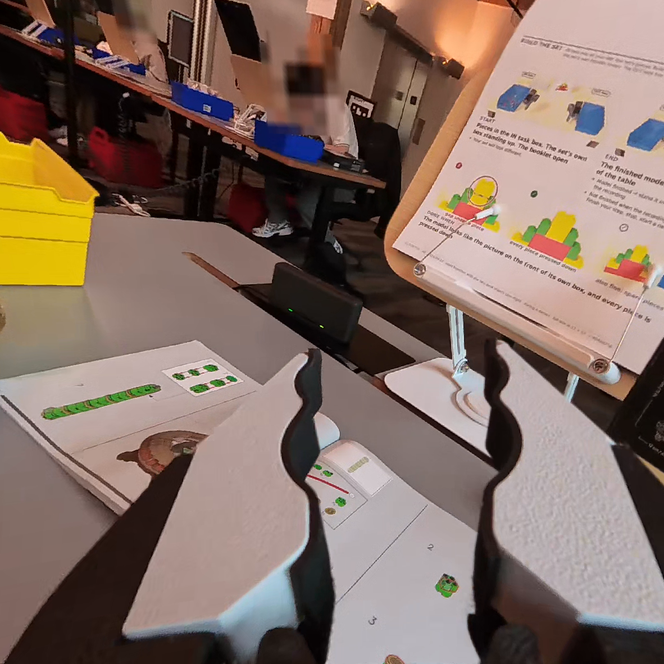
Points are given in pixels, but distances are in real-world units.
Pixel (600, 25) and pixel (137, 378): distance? About 51.5 centimetres.
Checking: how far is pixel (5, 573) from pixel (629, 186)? Looks like 49.0 centimetres.
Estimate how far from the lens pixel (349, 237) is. It's 456.5 centimetres away.
